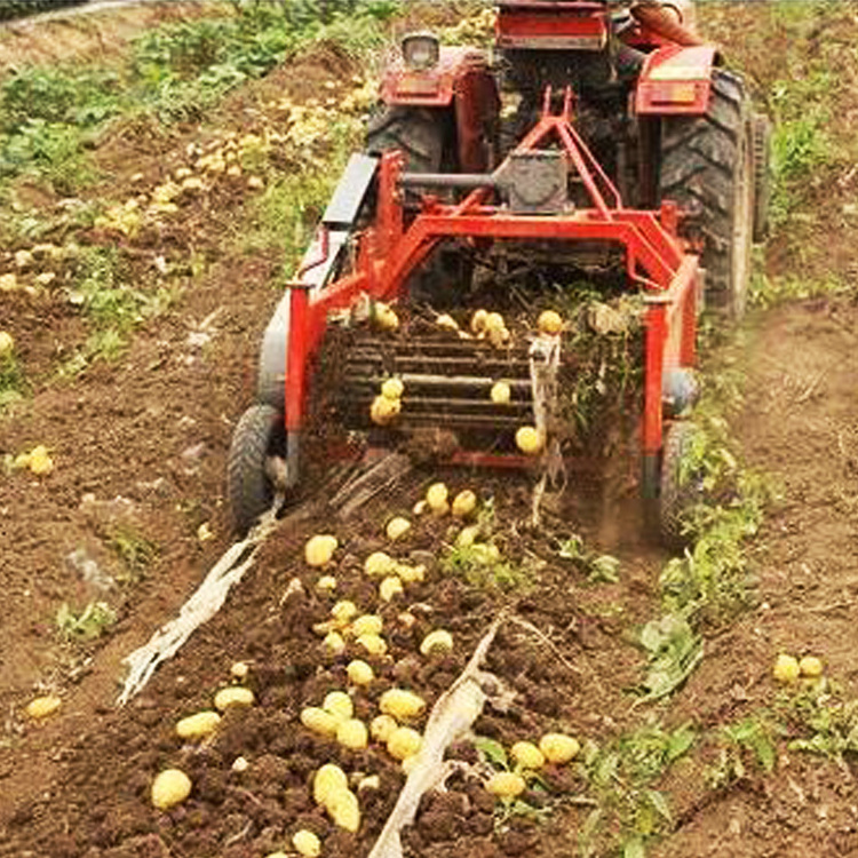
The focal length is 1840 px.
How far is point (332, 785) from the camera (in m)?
5.40
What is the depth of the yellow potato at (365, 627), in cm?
624.6
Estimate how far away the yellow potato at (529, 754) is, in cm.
566.8
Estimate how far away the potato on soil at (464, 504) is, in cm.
721.1
